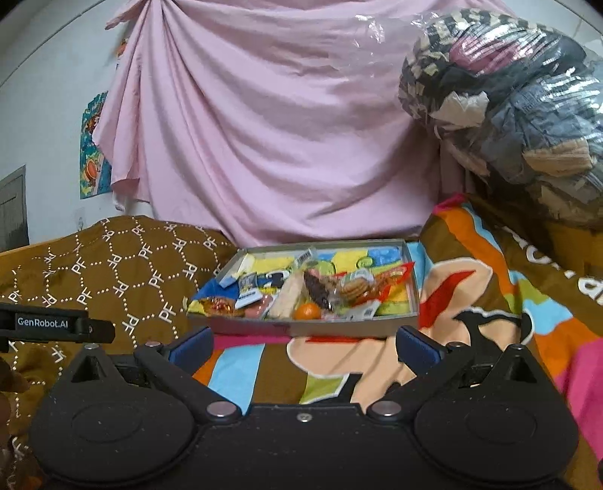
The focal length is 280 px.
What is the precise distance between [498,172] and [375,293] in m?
0.33

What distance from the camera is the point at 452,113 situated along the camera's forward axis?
15.48 inches

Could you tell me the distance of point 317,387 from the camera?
1.073ft

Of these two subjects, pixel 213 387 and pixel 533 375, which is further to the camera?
pixel 213 387

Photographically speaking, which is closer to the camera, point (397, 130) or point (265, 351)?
point (265, 351)

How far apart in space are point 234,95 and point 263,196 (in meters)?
0.28

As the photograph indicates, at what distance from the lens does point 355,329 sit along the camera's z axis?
0.36 meters

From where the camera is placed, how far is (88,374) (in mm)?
65

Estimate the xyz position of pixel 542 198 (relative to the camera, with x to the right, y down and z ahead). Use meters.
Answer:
(0.405, -0.105, 0.345)

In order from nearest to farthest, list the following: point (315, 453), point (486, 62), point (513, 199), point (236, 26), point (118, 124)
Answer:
point (315, 453) < point (486, 62) < point (513, 199) < point (236, 26) < point (118, 124)

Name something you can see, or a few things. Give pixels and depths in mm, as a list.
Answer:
- pink sheet [282,132]: 637 mm
- small orange fruit [307,311]: 376 mm
- bright cartoon blanket [489,302]: 305 mm
- red cookie pack [371,286]: 402 mm

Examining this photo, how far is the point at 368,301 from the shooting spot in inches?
14.50

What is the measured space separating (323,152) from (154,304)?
1.635 feet

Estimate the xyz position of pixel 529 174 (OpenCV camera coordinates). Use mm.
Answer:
(363, -139, 334)

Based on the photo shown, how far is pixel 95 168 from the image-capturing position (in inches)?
28.72

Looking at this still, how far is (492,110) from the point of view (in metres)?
0.34

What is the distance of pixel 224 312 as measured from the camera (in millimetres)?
421

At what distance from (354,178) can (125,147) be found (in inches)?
24.96
